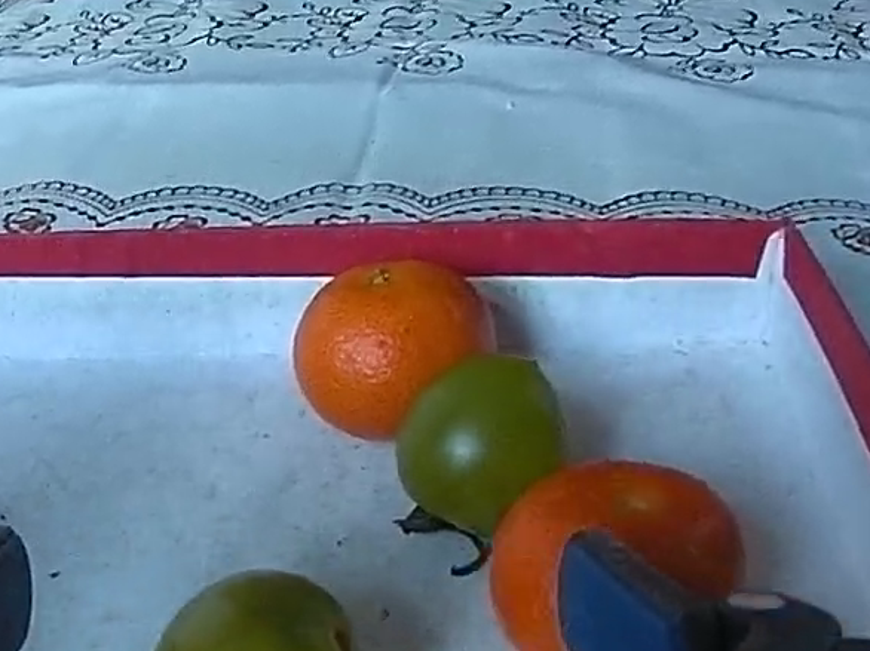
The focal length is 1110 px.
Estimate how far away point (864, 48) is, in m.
0.441
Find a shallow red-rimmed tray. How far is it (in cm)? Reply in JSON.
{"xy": [664, 389], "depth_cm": 24.7}
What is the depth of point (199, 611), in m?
0.172
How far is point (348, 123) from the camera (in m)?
0.407
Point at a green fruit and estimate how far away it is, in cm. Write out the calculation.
Location: (480, 439)
Edge pixels: (418, 504), (542, 375)
Size in pixels = √((542 - 418)² + (504 - 375)²) = 179 px
Real size ≈ 3.4 cm
Depth = focal length · real size / size in pixels = 1110 · 3.4 / 179 = 21.1 cm
